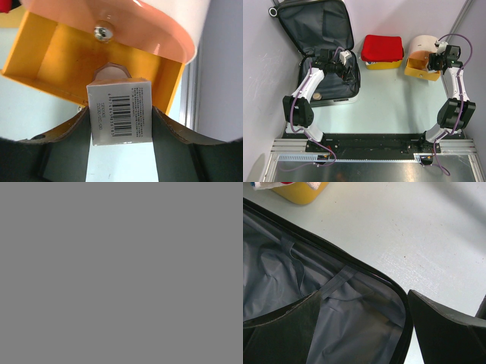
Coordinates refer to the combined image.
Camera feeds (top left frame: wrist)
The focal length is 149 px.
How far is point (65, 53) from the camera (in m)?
0.257
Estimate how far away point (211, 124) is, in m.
0.344
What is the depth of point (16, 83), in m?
0.347
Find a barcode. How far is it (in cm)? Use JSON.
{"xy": [121, 109], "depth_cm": 12.6}
